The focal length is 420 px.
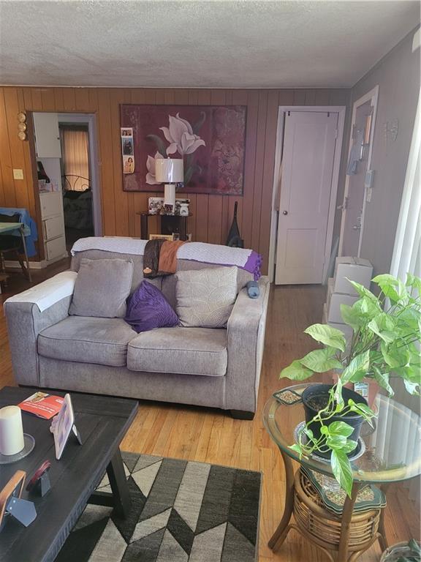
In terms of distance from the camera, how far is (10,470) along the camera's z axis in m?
1.48

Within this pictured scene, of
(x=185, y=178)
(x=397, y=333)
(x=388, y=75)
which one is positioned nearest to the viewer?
(x=397, y=333)

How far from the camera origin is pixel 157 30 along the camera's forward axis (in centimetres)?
266

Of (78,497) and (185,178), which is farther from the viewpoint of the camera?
(185,178)

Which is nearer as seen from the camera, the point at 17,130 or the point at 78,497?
the point at 78,497

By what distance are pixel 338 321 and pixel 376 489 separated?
72.6 inches

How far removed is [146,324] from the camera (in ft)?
8.91

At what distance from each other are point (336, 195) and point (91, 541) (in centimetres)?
438

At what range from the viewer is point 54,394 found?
77.5 inches

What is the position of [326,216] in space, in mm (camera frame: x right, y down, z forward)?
(1405, -776, 5141)

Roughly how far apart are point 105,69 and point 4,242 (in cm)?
236

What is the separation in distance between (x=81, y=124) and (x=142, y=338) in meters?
7.63

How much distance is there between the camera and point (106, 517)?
1856mm

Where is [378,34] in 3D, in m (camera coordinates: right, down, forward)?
(1.04, -1.53, 2.63)

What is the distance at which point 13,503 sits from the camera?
4.13 ft

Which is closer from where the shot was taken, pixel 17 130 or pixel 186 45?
pixel 186 45

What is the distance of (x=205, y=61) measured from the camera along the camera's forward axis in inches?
139

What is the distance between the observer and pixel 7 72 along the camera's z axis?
429cm

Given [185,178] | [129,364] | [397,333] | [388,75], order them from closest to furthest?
[397,333] → [129,364] → [388,75] → [185,178]

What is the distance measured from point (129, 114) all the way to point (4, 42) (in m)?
2.16

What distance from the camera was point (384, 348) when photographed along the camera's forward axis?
1317mm

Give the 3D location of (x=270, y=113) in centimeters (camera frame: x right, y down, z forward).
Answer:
(69, -195, 493)

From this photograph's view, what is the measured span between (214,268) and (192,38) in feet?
5.06
